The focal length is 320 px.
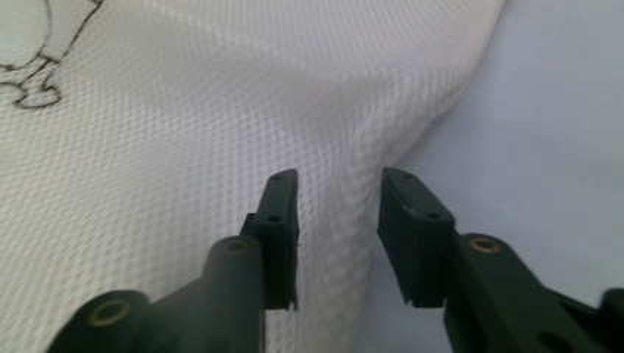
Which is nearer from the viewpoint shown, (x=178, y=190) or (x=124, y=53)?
(x=178, y=190)

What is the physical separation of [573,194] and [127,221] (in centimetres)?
17.1

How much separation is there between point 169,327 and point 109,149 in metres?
0.117

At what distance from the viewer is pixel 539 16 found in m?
0.180

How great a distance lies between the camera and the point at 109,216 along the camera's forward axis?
0.109m

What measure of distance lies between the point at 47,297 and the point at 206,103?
3.92 inches

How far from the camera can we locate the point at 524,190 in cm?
13.3

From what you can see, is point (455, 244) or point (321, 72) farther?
point (321, 72)

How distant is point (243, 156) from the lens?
0.131 metres

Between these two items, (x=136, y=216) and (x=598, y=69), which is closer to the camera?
(x=136, y=216)

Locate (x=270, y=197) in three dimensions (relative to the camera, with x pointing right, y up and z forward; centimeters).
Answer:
(-1.1, -0.6, 8.5)

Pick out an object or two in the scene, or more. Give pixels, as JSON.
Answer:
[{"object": "mesh", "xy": [184, 111]}]

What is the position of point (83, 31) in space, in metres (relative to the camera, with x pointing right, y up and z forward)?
(-0.128, 0.081, 0.178)

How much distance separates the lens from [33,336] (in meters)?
0.085

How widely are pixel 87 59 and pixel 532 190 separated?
22.9 centimetres

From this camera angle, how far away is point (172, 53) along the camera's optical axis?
0.167 m

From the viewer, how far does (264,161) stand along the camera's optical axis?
0.129 metres

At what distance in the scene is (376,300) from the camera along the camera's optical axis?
120 mm
